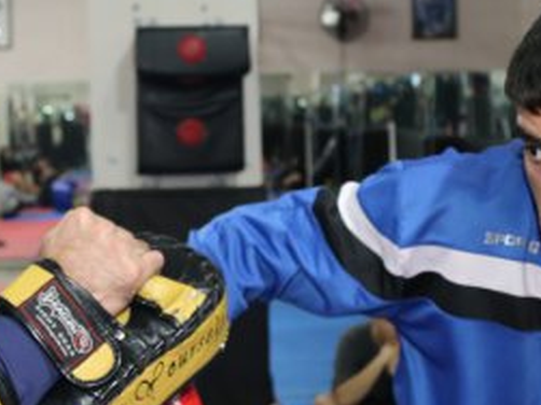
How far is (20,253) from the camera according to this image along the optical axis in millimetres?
10928

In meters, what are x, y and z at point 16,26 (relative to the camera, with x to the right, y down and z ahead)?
(-3.28, -2.27, 13.54)

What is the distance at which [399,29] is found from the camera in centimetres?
1461

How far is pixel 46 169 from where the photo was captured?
13927mm

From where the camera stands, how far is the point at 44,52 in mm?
13520

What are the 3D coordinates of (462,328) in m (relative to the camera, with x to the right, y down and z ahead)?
(0.31, 0.20, 1.74)

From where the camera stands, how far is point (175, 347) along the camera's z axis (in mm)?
1329

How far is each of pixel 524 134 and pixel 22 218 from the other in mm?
12413

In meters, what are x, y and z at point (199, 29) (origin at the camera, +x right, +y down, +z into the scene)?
(-0.31, -0.74, 4.55)

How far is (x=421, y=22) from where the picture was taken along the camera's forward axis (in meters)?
14.6

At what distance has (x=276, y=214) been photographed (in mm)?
1826

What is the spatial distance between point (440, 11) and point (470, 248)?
13.3 meters

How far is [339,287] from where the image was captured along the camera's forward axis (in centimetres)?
178

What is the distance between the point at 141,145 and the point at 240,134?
446 millimetres

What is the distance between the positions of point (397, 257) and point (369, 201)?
109 mm

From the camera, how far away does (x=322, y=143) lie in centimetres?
1364

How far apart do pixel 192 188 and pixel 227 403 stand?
954 millimetres
